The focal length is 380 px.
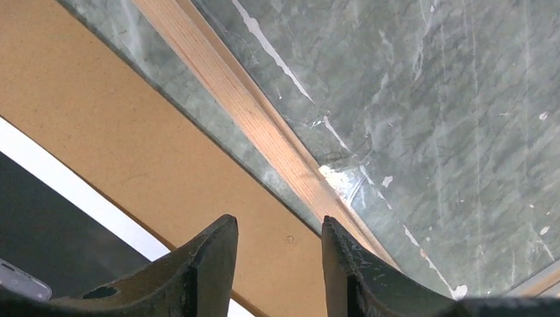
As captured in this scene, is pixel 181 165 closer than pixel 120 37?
No

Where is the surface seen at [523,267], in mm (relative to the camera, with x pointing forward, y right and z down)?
(292, 196, 88)

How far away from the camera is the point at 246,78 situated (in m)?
0.213

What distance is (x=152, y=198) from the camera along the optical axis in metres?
0.230

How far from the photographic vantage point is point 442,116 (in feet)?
0.775

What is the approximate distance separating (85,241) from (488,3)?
276 millimetres

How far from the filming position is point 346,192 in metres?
0.247

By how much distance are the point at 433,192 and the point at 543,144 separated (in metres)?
0.083

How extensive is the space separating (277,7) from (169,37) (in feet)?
0.190

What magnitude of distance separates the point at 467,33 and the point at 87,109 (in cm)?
21.7

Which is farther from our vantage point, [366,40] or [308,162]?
[308,162]

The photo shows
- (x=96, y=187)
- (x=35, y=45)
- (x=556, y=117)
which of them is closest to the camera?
(x=35, y=45)

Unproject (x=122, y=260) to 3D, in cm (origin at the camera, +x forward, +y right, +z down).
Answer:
(24.2, -10.0, 6.5)

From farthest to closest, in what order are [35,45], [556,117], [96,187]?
[556,117], [96,187], [35,45]

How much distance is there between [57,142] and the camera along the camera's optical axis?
212mm

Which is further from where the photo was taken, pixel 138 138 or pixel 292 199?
pixel 292 199

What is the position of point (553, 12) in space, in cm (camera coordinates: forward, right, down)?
(22.1, 16.2, -8.6)

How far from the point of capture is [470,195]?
0.261 meters

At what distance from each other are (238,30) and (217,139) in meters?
0.061

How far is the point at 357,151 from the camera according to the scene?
23.8 cm

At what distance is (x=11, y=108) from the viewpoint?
202mm

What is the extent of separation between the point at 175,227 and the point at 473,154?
0.200 metres

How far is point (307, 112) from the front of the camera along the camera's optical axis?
22.5cm
